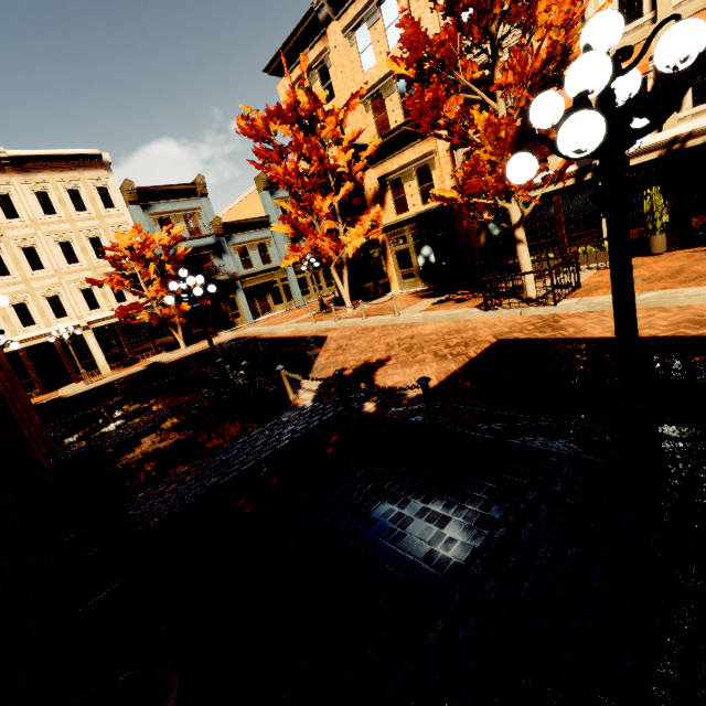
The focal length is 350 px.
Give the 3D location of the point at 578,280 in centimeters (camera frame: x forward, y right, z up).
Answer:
(1041, 665, 213)

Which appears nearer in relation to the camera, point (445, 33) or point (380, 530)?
point (380, 530)

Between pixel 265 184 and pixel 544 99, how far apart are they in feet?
101

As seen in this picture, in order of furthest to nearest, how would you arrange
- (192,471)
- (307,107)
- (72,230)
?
(72,230) > (307,107) > (192,471)

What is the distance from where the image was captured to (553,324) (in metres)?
8.51

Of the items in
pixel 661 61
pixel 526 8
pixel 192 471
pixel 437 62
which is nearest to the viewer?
pixel 661 61

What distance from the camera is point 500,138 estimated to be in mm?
8711

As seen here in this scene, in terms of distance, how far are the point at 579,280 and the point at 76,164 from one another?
28486 mm

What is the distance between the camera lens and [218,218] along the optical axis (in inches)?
1055

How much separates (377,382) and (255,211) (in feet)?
94.8

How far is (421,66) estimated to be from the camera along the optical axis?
374 inches

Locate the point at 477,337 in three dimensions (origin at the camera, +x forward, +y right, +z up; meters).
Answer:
(9.24, 3.25, 0.42)

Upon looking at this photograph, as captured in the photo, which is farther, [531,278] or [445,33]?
[531,278]

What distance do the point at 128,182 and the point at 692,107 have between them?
28.1 meters

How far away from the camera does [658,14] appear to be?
34.3 ft

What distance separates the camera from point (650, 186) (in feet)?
39.4

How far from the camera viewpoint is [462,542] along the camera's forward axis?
3195mm

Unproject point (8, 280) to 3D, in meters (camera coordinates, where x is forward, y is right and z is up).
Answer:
(20.47, -19.99, 4.19)

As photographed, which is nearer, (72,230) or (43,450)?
(43,450)

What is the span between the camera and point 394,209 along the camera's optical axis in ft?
64.3

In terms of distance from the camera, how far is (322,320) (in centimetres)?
1919

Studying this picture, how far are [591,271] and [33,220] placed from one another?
95.4 feet

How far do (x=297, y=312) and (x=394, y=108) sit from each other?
1455 centimetres
